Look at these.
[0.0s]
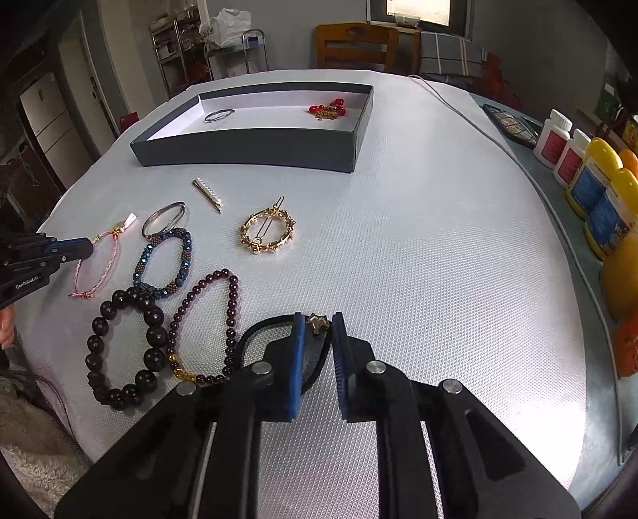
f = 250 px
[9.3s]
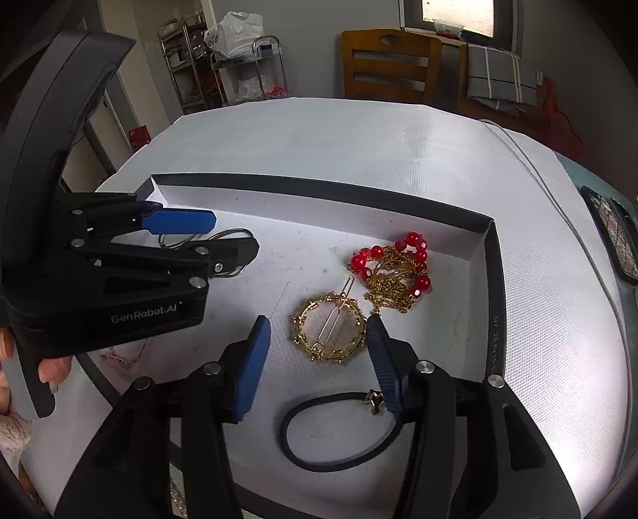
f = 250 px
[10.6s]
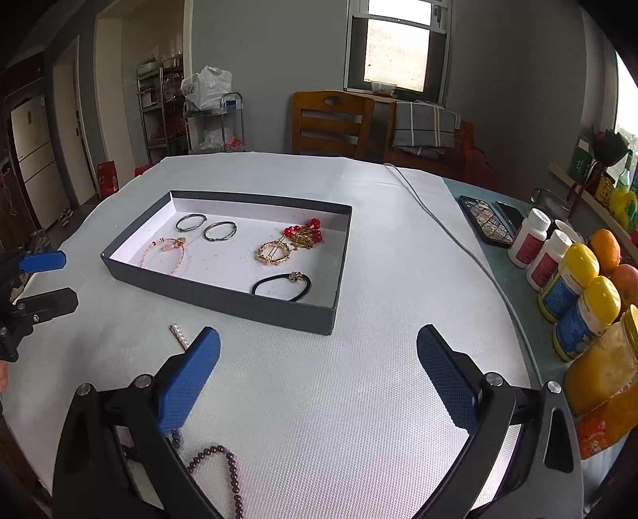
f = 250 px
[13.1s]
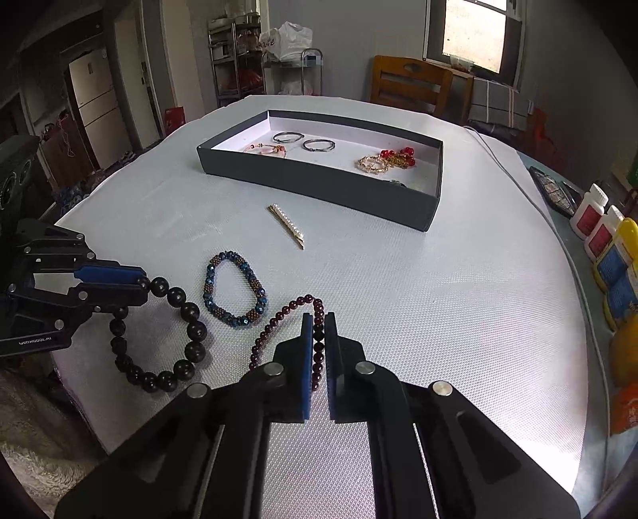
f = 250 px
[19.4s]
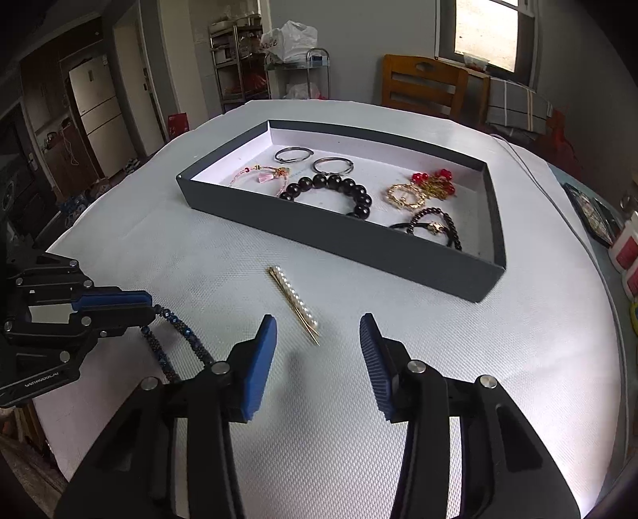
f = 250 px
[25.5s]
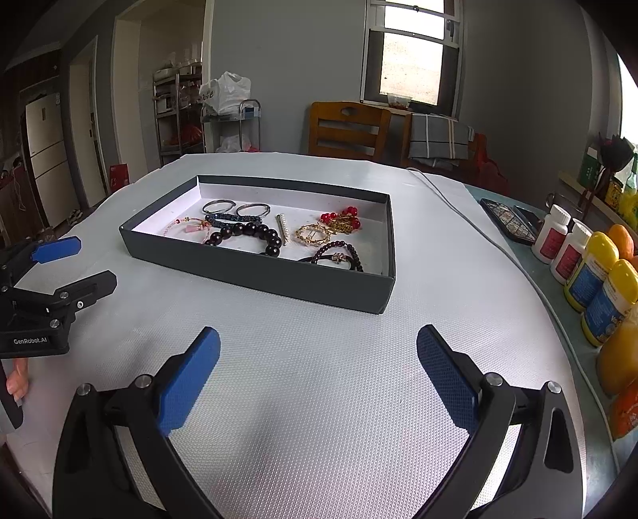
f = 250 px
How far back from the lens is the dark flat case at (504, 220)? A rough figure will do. 0.36 m.
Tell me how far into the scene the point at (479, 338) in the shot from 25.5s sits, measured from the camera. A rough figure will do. 0.18 m.
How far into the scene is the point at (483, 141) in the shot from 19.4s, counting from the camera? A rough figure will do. 0.37 m.
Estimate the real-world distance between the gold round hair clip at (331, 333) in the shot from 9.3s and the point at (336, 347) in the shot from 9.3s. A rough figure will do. 0.01 m.
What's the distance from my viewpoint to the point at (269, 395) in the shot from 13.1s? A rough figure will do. 0.07 m.
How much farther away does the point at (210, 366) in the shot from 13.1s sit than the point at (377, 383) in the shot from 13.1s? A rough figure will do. 0.07 m.
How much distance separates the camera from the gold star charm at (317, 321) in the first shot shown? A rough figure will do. 0.13 m.
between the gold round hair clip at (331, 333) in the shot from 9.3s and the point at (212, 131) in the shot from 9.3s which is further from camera The point at (212, 131) in the shot from 9.3s.
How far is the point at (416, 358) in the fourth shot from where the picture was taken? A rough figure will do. 0.14 m.
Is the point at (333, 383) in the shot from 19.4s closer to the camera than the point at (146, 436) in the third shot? No.
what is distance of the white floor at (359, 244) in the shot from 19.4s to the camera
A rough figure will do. 0.17 m.
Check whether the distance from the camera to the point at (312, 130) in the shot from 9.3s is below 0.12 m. No.
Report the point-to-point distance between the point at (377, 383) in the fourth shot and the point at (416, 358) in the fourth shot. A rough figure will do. 0.09 m.
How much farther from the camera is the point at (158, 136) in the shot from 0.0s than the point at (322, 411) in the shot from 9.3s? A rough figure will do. 0.17 m.
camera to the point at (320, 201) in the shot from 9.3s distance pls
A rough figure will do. 0.16 m.
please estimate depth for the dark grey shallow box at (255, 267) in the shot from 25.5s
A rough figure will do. 0.20 m.
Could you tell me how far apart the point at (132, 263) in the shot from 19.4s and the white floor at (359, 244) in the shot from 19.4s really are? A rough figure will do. 0.22 m.
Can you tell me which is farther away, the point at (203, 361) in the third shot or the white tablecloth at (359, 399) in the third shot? The white tablecloth at (359, 399) in the third shot.
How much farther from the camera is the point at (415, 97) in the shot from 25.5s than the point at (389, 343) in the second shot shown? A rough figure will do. 0.97 m.
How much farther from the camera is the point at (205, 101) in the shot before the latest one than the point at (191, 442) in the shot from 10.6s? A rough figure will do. 1.78 m.
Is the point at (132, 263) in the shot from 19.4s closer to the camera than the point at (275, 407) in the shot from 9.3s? No.
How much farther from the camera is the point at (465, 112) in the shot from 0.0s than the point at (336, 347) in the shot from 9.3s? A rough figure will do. 0.19 m.
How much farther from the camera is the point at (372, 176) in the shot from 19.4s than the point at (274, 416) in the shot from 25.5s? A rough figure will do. 0.13 m.
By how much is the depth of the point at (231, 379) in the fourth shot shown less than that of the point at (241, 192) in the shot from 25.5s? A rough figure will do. 0.21 m.
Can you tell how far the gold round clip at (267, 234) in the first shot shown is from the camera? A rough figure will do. 0.17 m.
